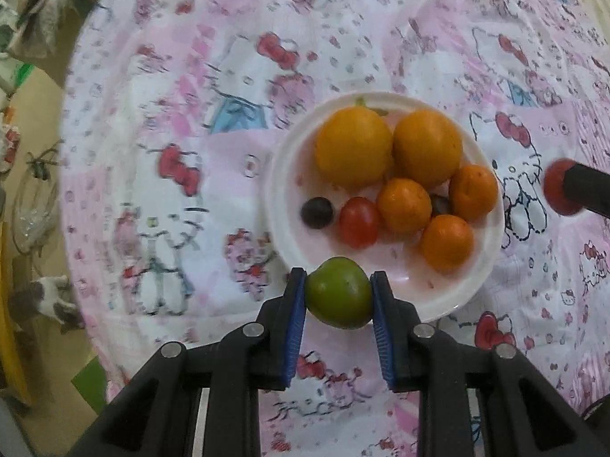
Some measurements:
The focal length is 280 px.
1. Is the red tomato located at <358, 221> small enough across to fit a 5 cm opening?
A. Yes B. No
A
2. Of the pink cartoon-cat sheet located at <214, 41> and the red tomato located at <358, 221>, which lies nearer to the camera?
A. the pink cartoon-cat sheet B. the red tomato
B
